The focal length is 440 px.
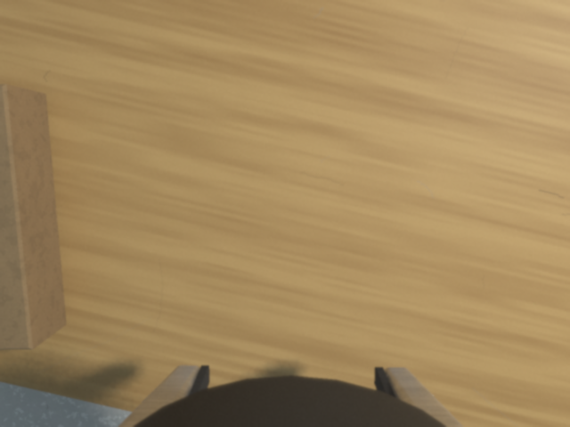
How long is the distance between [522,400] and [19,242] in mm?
178

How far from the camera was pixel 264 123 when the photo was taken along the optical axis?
0.487ft

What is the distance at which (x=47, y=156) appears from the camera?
0.148 m

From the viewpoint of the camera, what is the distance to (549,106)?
0.479 feet

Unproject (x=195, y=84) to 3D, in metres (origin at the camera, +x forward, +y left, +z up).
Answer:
(0.147, 0.030, 0.043)

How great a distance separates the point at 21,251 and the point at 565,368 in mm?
187

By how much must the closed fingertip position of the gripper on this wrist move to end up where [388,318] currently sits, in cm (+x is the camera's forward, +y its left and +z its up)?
(3.4, -3.5, 0.7)

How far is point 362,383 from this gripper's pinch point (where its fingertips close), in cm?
4.9

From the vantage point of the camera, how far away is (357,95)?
0.147m

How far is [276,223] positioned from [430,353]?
72 mm

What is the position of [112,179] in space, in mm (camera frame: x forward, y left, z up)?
(152, 59, 12)

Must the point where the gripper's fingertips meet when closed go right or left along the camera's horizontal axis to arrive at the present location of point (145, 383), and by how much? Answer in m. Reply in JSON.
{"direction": "left", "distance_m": 0.053}

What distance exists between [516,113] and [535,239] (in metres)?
0.044

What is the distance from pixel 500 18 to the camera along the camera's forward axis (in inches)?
5.61

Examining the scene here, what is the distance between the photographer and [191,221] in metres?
0.154

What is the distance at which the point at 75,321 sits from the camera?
159mm

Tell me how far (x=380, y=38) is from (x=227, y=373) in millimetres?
128

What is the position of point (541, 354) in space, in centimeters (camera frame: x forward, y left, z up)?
(15.7, -9.1, -5.0)

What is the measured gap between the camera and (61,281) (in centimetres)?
15.5

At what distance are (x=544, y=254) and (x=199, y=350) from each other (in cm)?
12.6

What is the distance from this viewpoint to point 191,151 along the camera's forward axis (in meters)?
0.150
